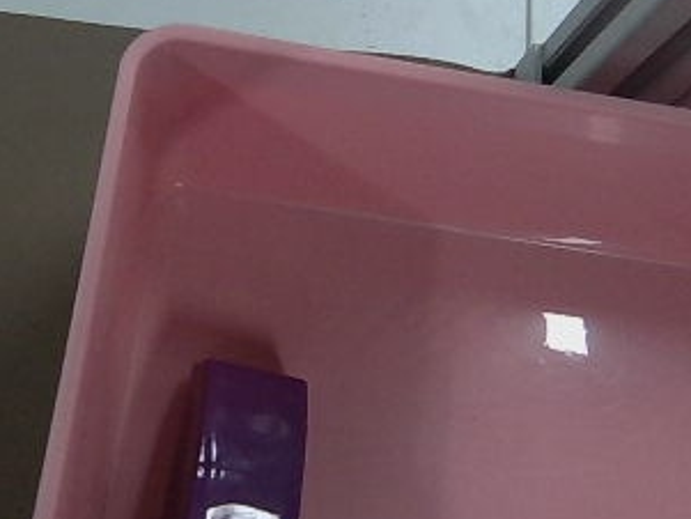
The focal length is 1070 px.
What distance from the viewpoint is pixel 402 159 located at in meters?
0.307

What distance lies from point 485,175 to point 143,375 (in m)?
0.120

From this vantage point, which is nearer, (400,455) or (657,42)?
(657,42)

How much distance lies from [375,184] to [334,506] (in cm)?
9.8

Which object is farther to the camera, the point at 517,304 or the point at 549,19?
the point at 549,19

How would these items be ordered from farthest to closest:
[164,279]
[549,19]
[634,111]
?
1. [549,19]
2. [164,279]
3. [634,111]

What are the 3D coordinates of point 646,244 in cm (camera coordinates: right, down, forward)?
(9.6, -0.5, 35.5)

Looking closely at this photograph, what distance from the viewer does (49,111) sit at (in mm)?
346

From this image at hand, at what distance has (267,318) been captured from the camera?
0.340 m

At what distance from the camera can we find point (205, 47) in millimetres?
252

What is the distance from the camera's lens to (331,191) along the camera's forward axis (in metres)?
0.337

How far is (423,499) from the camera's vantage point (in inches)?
13.24

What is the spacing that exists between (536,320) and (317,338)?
0.235 feet

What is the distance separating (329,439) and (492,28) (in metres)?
0.245

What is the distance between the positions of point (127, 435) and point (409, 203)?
113mm

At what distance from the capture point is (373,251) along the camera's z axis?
1.154 ft

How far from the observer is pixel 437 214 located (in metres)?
0.349

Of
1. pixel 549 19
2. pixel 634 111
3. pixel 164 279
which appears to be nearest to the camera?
pixel 634 111

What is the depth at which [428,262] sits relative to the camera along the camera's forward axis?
1.162 ft

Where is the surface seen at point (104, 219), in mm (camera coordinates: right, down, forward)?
(-54, -9, 236)

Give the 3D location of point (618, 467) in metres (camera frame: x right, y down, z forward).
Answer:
(0.084, 0.064, 0.349)

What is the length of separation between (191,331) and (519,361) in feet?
0.345

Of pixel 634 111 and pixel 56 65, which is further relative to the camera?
pixel 56 65
